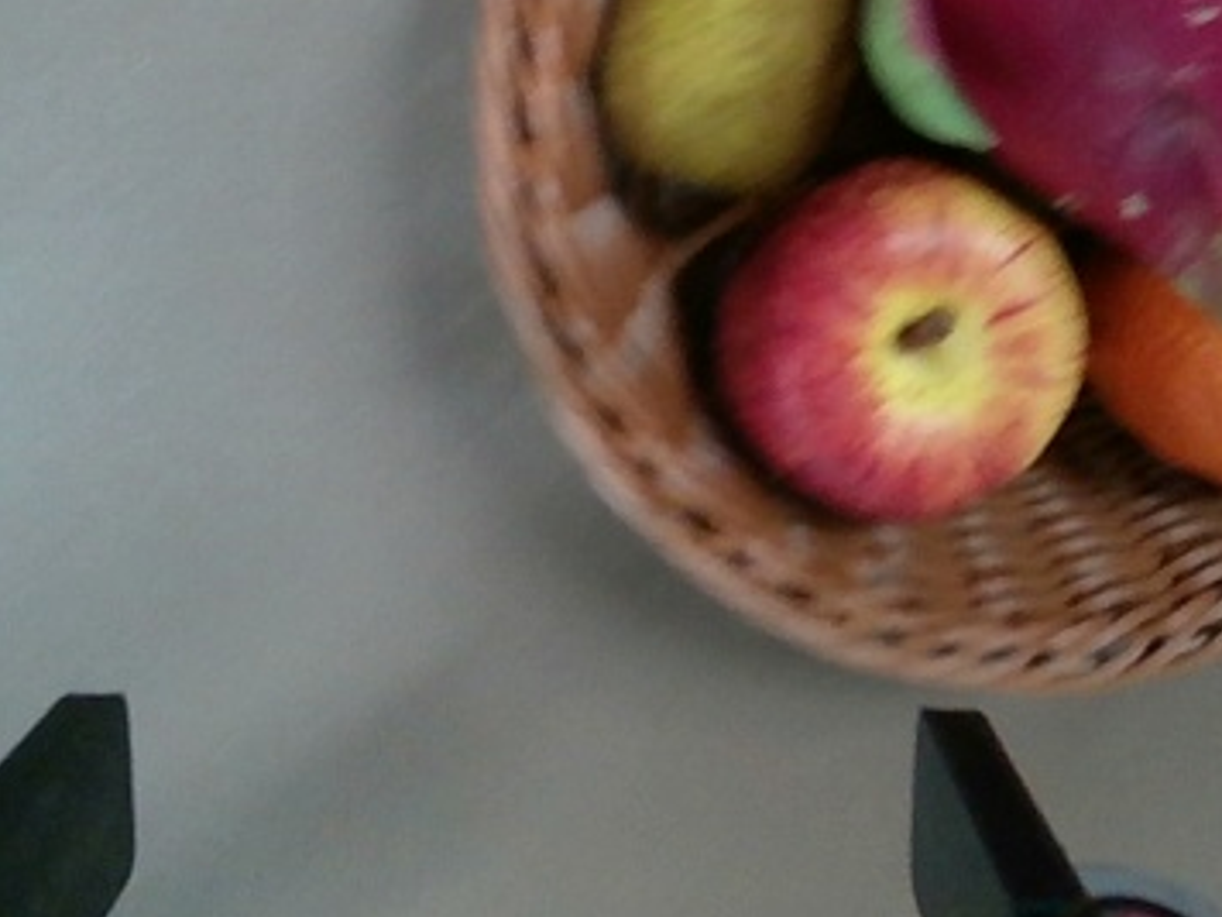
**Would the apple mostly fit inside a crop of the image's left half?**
no

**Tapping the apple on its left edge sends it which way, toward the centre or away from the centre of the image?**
away from the centre

